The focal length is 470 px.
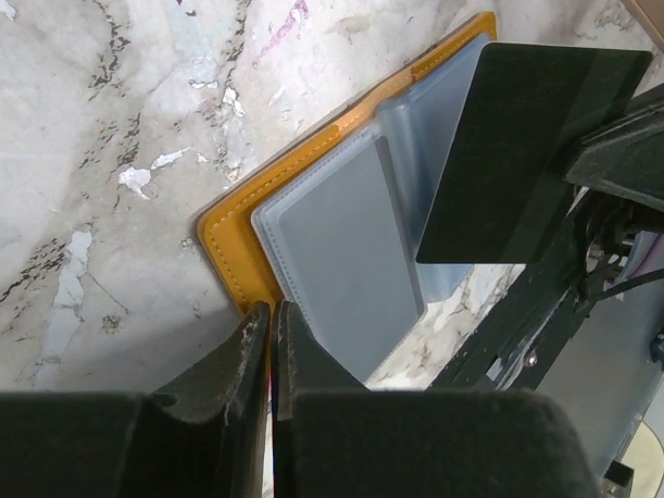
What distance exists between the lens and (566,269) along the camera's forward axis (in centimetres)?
35.5

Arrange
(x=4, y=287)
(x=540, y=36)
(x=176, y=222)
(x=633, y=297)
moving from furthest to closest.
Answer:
(x=633, y=297), (x=540, y=36), (x=176, y=222), (x=4, y=287)

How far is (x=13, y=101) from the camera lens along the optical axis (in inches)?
3.65

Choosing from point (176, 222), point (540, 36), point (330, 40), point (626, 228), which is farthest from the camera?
point (626, 228)

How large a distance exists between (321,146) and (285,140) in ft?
0.040

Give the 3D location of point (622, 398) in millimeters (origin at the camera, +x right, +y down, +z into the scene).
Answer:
(372, 192, 626)

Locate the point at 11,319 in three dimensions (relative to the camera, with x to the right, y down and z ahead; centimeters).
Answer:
(-7.3, 1.6, 10.2)

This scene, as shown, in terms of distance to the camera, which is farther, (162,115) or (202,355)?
(202,355)

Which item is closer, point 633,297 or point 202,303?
point 202,303

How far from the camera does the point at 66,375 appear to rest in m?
0.114

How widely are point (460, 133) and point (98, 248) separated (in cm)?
11.3

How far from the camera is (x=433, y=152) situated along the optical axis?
0.183 metres

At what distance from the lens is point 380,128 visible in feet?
0.535

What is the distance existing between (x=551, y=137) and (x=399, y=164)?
5.0 centimetres

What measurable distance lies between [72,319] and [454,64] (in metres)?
0.158

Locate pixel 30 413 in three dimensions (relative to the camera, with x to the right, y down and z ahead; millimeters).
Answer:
(-21, 12, 31)

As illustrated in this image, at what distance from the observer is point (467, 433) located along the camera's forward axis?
33mm

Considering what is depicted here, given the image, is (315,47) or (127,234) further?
(315,47)

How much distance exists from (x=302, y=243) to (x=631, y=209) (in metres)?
0.353

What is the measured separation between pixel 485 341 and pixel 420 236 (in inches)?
5.16

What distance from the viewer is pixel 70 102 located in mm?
100

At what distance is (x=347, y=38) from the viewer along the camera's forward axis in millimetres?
153

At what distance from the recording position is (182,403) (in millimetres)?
69
